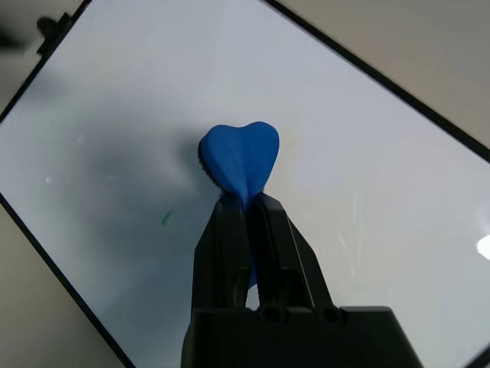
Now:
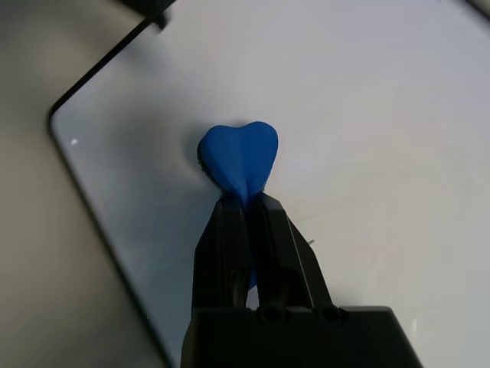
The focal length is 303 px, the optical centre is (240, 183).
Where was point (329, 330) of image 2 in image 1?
on the gripper
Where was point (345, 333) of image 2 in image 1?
on the gripper
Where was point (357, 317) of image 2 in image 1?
on the gripper
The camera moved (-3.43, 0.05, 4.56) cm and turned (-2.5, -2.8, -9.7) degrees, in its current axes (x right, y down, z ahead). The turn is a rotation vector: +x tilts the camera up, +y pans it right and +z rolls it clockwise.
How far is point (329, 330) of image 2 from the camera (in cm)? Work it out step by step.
Match in image 1: it moves with the camera, so can't triangulate
Depth by eye ≈ 6.5 cm
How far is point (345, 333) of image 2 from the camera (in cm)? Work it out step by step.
Match in image 1: it moves with the camera, so can't triangulate
Depth by eye ≈ 6.4 cm
